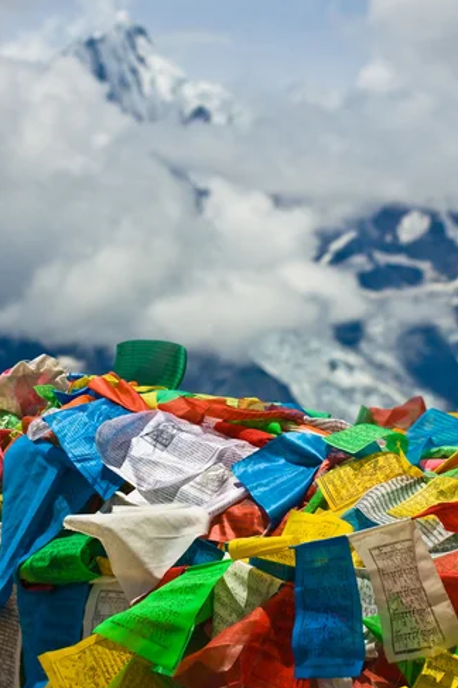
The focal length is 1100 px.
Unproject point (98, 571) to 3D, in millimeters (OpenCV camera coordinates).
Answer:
(-349, 606, 2931)

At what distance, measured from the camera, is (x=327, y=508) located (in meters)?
2.78

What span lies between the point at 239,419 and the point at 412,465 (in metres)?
0.68

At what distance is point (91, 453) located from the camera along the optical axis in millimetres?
3154

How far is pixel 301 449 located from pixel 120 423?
567 millimetres

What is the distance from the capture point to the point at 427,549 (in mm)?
2310

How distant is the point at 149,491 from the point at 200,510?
22 centimetres

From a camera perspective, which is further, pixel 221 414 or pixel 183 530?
pixel 221 414

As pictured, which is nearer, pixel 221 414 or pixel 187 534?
pixel 187 534

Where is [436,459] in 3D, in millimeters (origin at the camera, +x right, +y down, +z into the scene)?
(567, 316, 3030)

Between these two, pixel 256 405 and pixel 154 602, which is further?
pixel 256 405

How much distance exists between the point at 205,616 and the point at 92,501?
2.37ft

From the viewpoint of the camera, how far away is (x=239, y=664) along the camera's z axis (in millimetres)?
2457

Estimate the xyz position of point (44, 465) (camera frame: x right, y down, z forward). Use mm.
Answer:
(-541, 355, 3221)

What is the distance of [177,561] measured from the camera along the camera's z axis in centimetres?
273

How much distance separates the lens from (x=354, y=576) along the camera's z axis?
2.29 meters

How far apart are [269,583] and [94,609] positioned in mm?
642

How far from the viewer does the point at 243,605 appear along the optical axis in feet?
8.26

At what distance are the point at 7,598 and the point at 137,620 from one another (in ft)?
2.85

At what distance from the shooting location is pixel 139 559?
2669 mm

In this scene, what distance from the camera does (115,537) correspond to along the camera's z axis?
266cm
